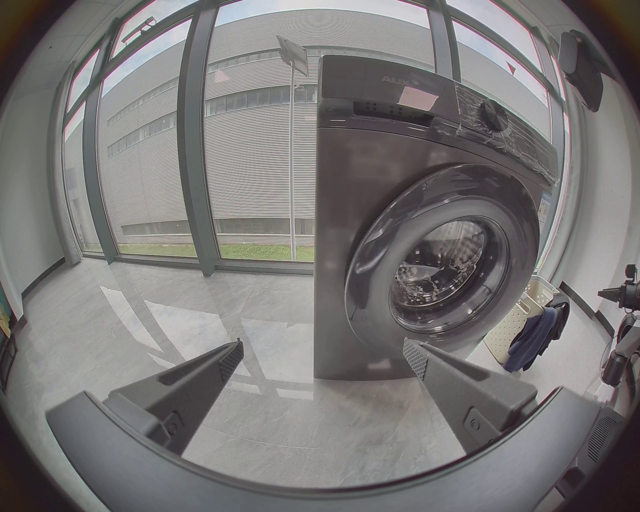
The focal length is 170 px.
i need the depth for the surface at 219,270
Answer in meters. 1.159 m
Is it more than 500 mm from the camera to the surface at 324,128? no
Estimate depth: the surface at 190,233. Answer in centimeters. 107.4 cm
